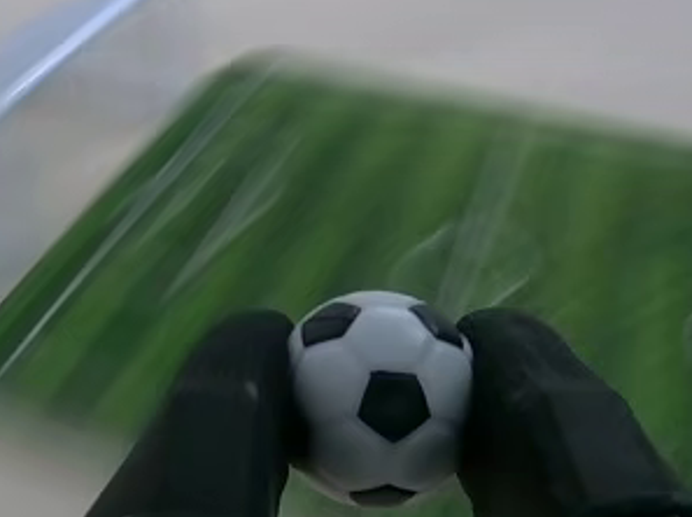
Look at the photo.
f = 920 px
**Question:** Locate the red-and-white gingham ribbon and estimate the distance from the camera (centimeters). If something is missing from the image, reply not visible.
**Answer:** not visible

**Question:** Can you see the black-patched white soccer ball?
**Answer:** Yes

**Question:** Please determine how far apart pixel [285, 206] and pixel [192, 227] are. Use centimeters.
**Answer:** A straight line from pixel [285, 206] to pixel [192, 227] would be 3.1 centimetres long.

